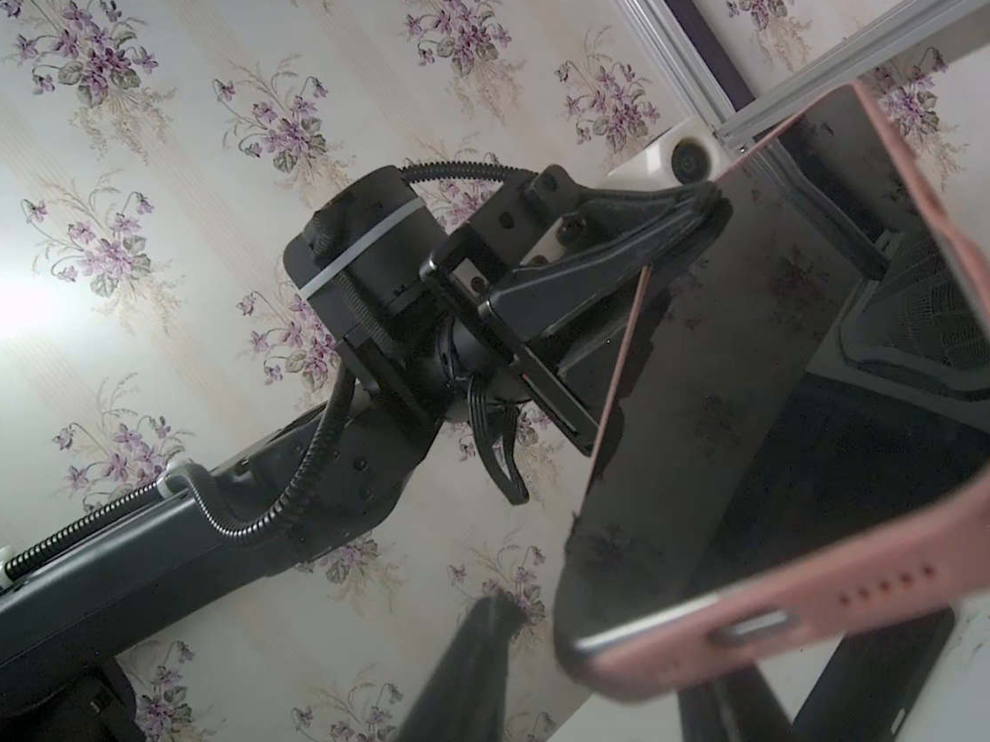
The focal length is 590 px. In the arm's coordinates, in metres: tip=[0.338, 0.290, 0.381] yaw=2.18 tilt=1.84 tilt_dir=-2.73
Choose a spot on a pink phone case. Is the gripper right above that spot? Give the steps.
Pink phone case: pixel (671, 659)
Going straight down, the gripper lands at: (579, 624)
Error right in the picture ≈ 0.016 m
Error up in the picture ≈ -0.022 m
Picture right, in the arm's axes = (cos(yaw), sin(yaw)) = (cos(2.18), sin(2.18)) = (-0.572, 0.820)
Picture up, in the arm's axes = (-sin(yaw), cos(yaw)) = (-0.820, -0.572)
Move = error right × picture right + error up × picture up = 0.016 × (-0.572, 0.820) + (-0.022) × (-0.820, -0.572) = (0.009, 0.026) m
Target = tip + move = (0.338, 0.290) + (0.009, 0.026) = (0.347, 0.316) m
Distance to move = √(0.009² + 0.026²) = 0.028 m
Lined up (within 0.02 m)? 0.028 ≥ 0.02, so no
